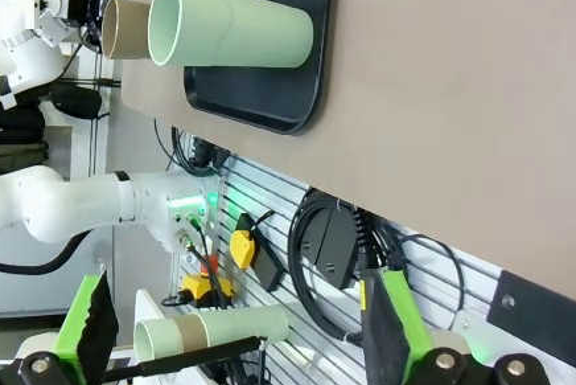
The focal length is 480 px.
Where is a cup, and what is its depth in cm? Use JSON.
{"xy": [204, 25], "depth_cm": 42.3}
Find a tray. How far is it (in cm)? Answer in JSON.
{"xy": [276, 101], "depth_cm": 55.8}
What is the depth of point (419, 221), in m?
0.375
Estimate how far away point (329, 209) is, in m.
0.675
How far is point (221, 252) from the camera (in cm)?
95.9
